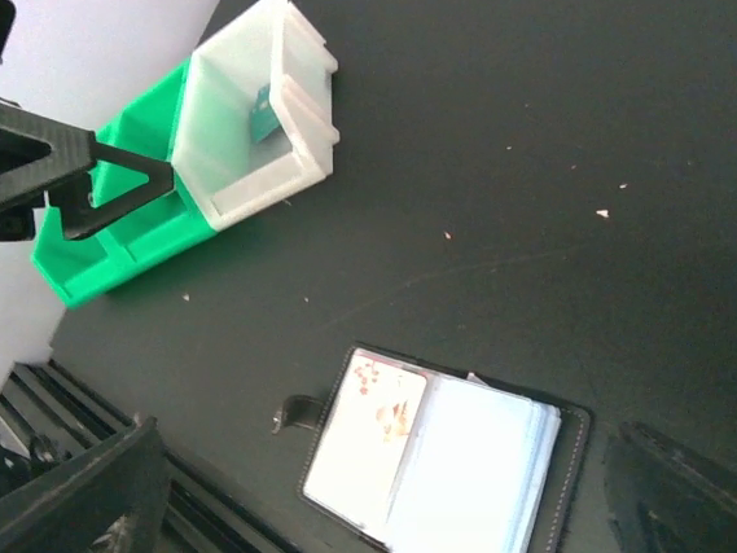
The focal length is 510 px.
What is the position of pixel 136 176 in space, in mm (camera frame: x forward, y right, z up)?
(521, -239, 103)

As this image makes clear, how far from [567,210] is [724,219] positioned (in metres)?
0.075

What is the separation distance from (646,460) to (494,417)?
0.183 meters

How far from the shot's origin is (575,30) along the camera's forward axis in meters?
0.329

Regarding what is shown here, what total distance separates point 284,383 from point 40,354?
1.596 feet

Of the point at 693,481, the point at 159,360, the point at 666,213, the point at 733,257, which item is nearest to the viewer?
the point at 693,481

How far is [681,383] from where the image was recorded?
22.2 cm

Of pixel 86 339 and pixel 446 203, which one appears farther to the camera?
pixel 86 339

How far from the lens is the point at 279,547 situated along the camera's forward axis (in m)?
0.312

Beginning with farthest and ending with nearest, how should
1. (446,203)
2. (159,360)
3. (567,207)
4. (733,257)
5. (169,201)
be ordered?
(169,201)
(159,360)
(446,203)
(567,207)
(733,257)

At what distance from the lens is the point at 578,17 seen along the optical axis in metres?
0.332

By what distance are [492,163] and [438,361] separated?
0.133 metres

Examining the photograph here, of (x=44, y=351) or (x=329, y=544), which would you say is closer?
(x=329, y=544)

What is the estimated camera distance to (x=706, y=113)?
0.852 ft

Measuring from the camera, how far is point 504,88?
34.6 cm

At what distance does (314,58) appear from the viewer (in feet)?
1.441

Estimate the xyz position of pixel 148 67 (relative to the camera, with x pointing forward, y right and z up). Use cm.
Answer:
(71.3, -31.2, 29.6)

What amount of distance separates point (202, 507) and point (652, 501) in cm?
35.4

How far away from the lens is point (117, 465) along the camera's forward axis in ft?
0.257

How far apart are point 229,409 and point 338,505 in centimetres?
13.2

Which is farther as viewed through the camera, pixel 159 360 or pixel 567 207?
pixel 159 360

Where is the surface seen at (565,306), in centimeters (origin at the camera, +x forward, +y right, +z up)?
(26.5, 10.3, -1.6)

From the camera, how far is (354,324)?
34.5 centimetres
